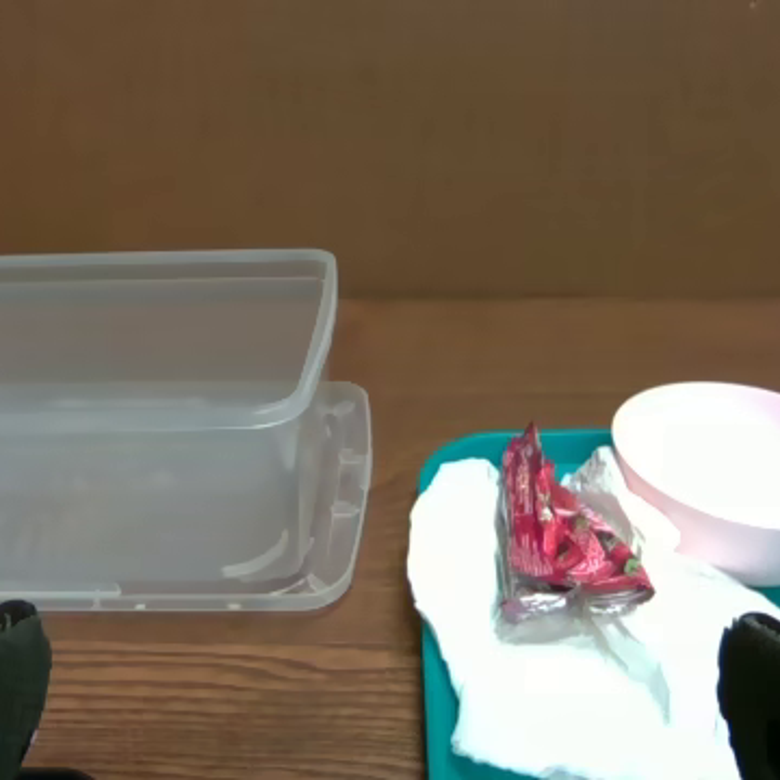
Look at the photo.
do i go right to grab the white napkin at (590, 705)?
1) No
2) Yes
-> 2) Yes
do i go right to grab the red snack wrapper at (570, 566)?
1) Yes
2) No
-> 1) Yes
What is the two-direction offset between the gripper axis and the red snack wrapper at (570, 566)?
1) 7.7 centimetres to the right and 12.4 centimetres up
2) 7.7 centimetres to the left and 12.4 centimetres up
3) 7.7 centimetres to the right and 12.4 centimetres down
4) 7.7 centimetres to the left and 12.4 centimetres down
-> 3) 7.7 centimetres to the right and 12.4 centimetres down
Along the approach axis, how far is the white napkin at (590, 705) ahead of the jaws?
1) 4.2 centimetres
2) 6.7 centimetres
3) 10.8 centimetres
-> 3) 10.8 centimetres
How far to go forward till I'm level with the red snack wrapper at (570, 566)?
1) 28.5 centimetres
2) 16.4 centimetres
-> 2) 16.4 centimetres
